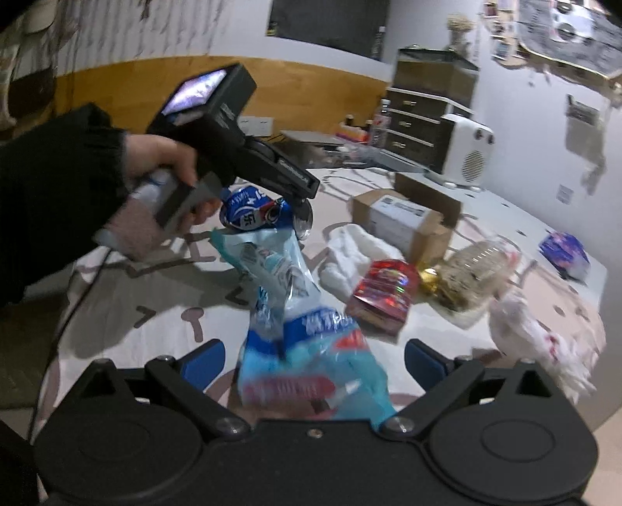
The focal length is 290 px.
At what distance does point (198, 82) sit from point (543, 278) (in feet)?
1.914

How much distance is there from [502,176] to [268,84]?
1022 mm

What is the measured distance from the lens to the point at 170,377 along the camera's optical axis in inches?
2.96

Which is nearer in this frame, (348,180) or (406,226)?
(406,226)

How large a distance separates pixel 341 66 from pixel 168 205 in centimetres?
132.3

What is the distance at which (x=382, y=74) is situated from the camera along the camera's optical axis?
4.050ft

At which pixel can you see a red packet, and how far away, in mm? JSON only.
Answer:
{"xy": [383, 296], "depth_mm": 262}

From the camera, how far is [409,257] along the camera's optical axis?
0.362 metres

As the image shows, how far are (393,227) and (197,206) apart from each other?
24.5cm

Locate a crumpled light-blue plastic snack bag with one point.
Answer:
[303, 311]

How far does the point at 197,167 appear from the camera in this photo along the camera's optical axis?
21.6 cm

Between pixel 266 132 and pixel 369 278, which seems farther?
pixel 266 132

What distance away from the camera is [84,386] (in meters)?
0.062

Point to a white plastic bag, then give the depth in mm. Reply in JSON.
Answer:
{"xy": [544, 343], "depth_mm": 206}

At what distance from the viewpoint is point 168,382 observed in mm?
72

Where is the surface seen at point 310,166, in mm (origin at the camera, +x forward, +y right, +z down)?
(1074, -29, -405)

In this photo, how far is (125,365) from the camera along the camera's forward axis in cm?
18.5

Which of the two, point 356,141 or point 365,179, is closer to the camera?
point 365,179

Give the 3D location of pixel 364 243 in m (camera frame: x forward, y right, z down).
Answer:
(0.324, 0.052, -0.031)

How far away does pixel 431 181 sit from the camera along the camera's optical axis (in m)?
0.835
